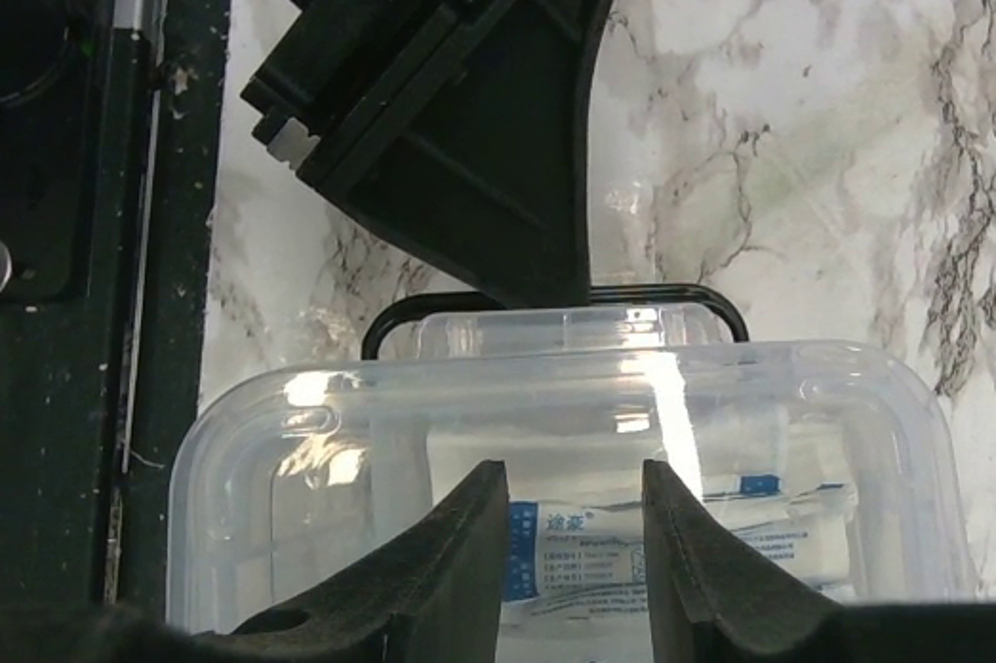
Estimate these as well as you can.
the lid @ <564, 404> offset from the jaw tips along pointing direction: 20 mm
lateral gap from the fingertips to the lid @ <564, 404>: left: 3 mm
